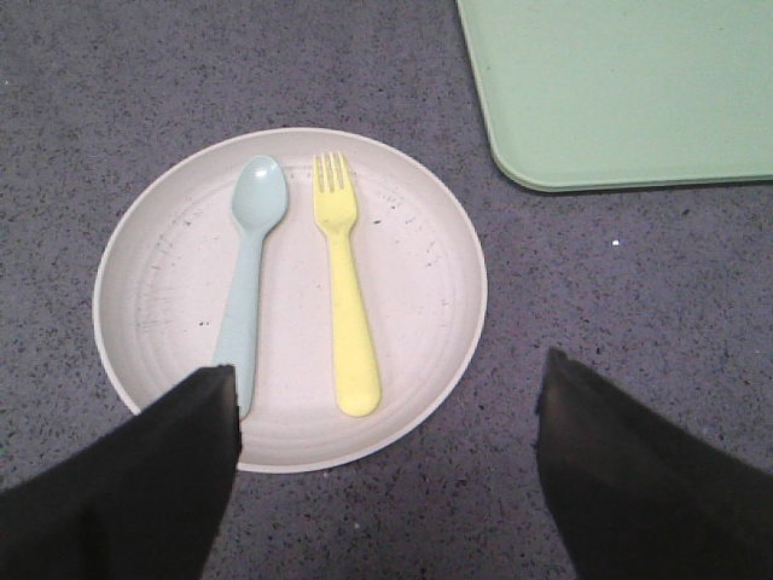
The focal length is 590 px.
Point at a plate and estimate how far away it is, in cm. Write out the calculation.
Location: (164, 272)
Opposite edges: (129, 209), (457, 382)
Apparent span = √((457 - 129)² + (382 - 209)²) = 371 px
Physical span ≈ 19.8 cm
Depth = focal length × physical span / apparent span = 590 × 19.8 / 371 = 31.5 cm
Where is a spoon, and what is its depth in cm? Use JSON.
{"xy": [259, 204], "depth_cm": 35.1}
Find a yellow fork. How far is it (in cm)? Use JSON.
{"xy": [358, 386], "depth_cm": 29.4}
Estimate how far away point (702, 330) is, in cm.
32.8
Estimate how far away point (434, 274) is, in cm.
33.8
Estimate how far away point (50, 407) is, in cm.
29.3
